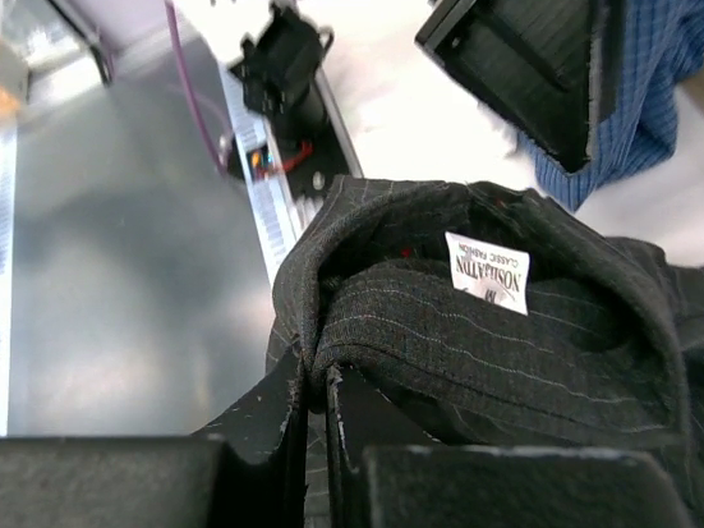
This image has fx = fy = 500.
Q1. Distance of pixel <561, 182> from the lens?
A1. Approximately 41.0cm.

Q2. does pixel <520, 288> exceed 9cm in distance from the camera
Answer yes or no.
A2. Yes.

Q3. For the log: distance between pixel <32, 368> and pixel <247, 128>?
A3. Approximately 38.1cm.

